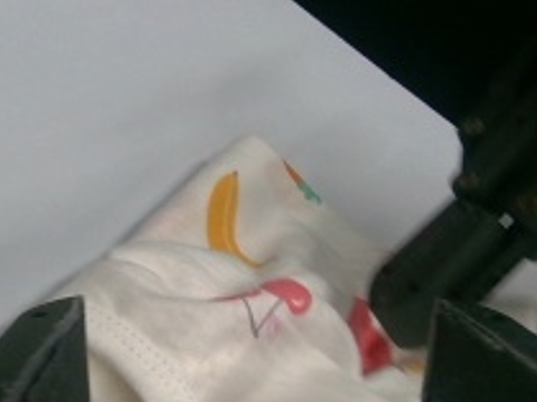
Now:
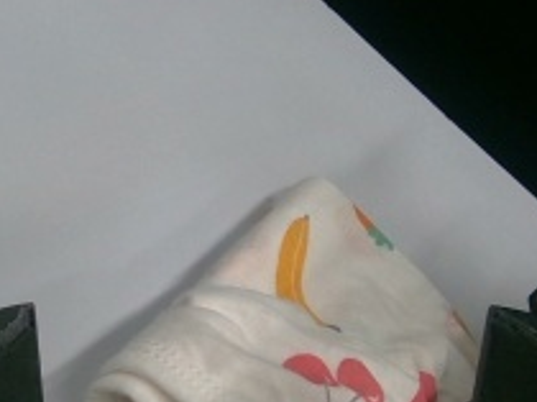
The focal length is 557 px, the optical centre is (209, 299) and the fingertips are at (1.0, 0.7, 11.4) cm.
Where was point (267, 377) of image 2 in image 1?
[182, 316]
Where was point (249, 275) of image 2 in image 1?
[177, 231]
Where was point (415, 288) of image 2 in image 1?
[348, 232]
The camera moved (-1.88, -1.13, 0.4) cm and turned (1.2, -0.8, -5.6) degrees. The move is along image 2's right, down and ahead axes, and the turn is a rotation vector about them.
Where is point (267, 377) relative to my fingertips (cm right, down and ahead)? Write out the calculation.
Match in image 1: (182, 316)
Lens distortion: small
Without the rotation = (182, 316) rotated by (-1.2, 0.8, 5.6) degrees = (188, 325)
Disparity in x = 188 − 267 = -79 px
Pixels from centre = 188 − 209 = -21 px
Depth = (focal length × move right − pixels from centre × move ahead) ÷ disparity = (557 × (-1.88) − (-21) × 0.4) ÷ (-79) = (-1047.16 − (-8.4)) ÷ (-79) = -1038.76 ÷ (-79) = 13.1 cm
Right of the camera = (x − centre x) × depth ÷ focal length = (267 − 209) × 13.1 ÷ 557 = 1.4 cm
Down from the camera = (y − centre y) × depth ÷ focal length = (377 − 299) × 13.1 ÷ 557 = 1.8 cm
From the fingertips = (right, down, depth) − fingertips = (1.4, 1.8, 13.1) − (1.0, 0.7, 11.4) = (0.4, 1.1, 1.7) cm
Between the fingers? maybe
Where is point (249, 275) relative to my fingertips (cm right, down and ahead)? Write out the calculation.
Match in image 1: (177, 231)
Lens distortion: small
Without the rotation = (177, 231) rotated by (-1.2, 0.8, 5.6) degrees = (191, 240)
Disparity in x = 191 − 249 = -58 px
Pixels from centre = 191 − 209 = -18 px
Depth = (focal length × move right − pixels from centre × move ahead) ÷ disparity = (557 × (-1.88) − (-18) × 0.4) ÷ (-58) = (-1047.16 − (-7.2)) ÷ (-58) = -1039.96 ÷ (-58) = 17.9 cm
Right of the camera = (x − centre x) × depth ÷ focal length = (249 − 209) × 17.9 ÷ 557 = 1.3 cm
Down from the camera = (y − centre y) × depth ÷ focal length = (275 − 299) × 17.9 ÷ 557 = -0.8 cm
From the fingertips = (right, down, depth) − fingertips = (1.3, -0.8, 17.9) − (1.0, 0.7, 11.4) = (0.3, -1.5, 6.5) cm
Between the fingers? no
